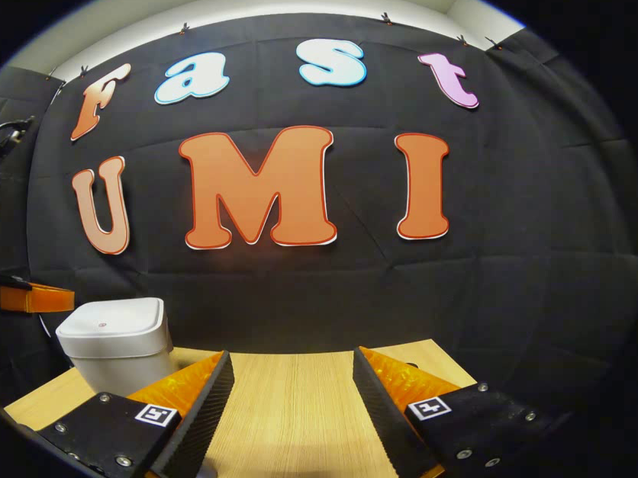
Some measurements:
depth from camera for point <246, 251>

59.6 cm

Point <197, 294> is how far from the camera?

60.4 cm

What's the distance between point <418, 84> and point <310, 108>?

36.9 cm

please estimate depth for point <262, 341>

65.4 cm

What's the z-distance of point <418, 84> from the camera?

56.3 cm

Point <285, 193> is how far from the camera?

57.3 cm

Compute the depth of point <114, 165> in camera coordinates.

50.2 cm

